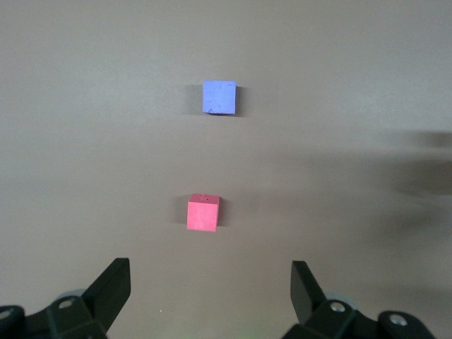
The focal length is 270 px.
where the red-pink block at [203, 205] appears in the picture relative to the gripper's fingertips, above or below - above
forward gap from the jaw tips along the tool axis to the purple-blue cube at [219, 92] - 36.3 cm
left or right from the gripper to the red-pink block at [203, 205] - left
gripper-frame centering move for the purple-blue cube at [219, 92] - left by 0.7 cm and up by 18.1 cm
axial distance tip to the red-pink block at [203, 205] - 38.5 cm
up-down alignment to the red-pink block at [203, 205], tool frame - down by 3.7 cm
